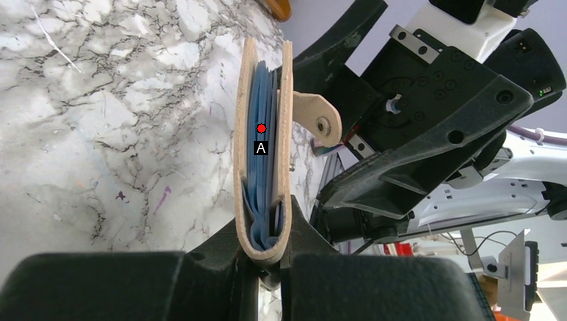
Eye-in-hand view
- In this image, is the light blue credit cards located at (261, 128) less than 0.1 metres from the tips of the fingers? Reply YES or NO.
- YES
